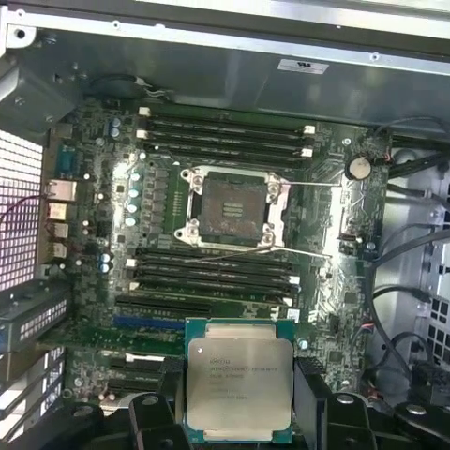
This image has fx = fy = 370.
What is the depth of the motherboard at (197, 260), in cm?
34.6
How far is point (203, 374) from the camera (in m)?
0.15
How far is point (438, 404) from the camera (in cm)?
28.9
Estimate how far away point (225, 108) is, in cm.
34.7
